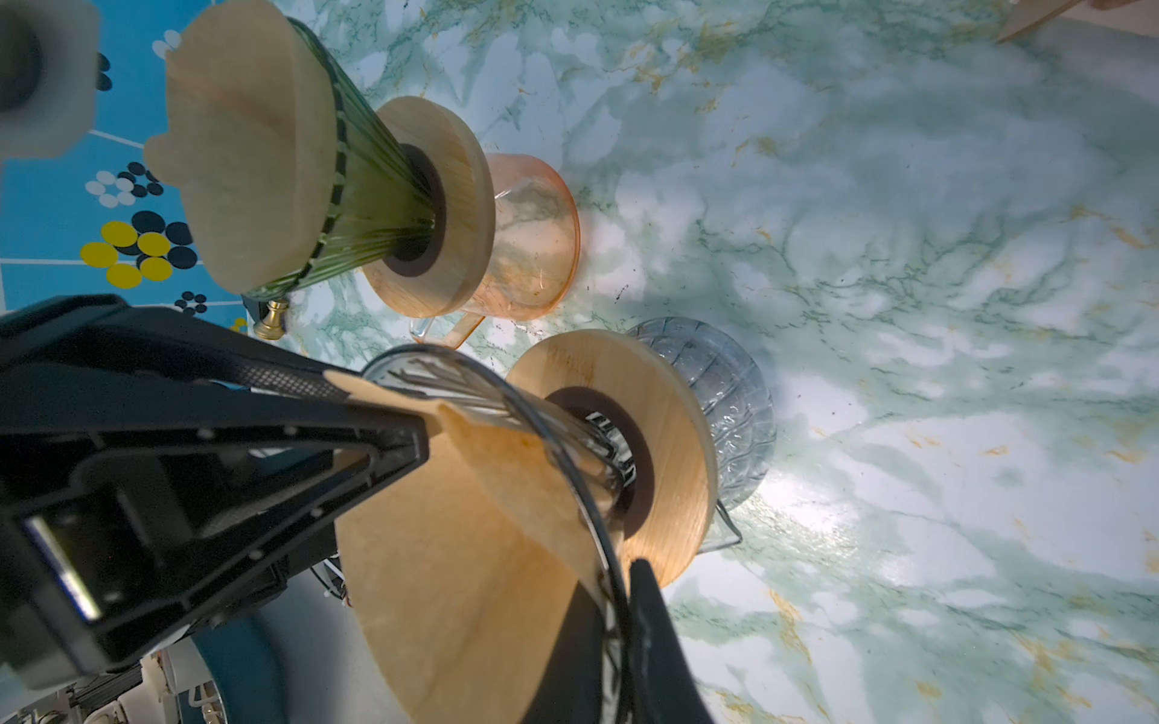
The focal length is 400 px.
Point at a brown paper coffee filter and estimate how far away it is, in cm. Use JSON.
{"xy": [247, 92], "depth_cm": 14.3}
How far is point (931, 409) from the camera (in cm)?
19.1
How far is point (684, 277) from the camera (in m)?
0.240
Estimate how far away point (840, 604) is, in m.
0.222
